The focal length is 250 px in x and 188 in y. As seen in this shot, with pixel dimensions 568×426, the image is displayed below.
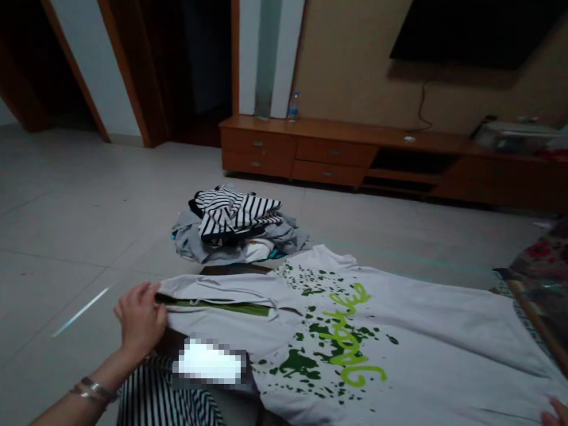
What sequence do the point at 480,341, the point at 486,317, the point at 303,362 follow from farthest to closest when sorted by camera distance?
the point at 486,317 → the point at 480,341 → the point at 303,362

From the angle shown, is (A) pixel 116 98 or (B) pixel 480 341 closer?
(B) pixel 480 341

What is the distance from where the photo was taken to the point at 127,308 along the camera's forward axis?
37.4 centimetres

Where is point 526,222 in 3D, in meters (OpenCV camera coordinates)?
(1.693, 0.098, 1.859)

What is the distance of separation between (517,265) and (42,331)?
198.3 centimetres

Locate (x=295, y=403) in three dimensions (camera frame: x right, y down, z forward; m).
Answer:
(0.020, 0.393, 0.334)

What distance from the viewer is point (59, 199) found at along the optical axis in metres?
1.59

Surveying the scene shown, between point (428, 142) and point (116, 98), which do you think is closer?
point (428, 142)

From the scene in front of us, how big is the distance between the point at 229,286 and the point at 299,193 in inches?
58.66

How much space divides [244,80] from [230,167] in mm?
753

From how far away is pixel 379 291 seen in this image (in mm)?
584

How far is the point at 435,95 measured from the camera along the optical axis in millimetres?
1876

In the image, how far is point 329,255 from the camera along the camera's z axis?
0.67 metres

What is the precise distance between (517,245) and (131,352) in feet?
7.24

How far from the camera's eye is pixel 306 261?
2.103ft

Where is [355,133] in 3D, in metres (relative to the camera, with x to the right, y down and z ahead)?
(0.476, -0.701, 1.844)

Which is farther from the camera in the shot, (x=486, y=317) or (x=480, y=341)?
(x=486, y=317)

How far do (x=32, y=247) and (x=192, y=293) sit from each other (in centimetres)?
122.6

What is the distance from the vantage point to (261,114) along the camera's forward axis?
197.2 cm

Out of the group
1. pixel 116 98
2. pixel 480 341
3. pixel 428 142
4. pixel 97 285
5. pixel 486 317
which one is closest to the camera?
pixel 480 341

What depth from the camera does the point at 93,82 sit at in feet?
6.63

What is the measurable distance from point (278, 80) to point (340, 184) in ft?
3.28

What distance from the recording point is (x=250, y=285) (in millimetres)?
537
